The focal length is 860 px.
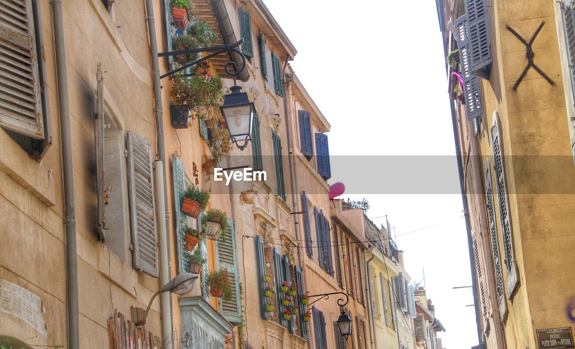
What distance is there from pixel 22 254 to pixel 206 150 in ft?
25.3

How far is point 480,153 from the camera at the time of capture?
15.7 meters

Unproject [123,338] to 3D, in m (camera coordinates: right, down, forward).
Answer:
(-1.45, 1.45, 7.64)

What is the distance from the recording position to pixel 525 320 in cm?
1098

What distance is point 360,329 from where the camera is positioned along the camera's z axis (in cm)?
2644

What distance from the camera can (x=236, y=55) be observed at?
14.0 meters

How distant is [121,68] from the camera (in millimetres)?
8977

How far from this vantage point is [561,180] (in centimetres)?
1027

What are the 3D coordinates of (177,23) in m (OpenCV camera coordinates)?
(-1.56, -2.14, 12.20)

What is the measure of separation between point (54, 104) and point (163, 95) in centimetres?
465

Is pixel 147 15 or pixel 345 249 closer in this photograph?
pixel 147 15

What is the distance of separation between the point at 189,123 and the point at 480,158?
617cm

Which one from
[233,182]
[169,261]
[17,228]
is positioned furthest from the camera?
[233,182]

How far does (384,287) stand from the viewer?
109 feet

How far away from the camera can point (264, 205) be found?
55.0 ft

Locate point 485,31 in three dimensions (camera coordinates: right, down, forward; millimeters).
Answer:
(2775, -2005, 12070)

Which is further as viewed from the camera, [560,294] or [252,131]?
[252,131]

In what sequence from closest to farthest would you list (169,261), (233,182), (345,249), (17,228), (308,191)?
(17,228)
(169,261)
(233,182)
(308,191)
(345,249)

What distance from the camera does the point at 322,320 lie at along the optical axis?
68.8 feet

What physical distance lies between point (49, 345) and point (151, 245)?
125 inches

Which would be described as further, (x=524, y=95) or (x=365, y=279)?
(x=365, y=279)

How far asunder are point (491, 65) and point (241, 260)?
16.7 ft

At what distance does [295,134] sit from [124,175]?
14327mm
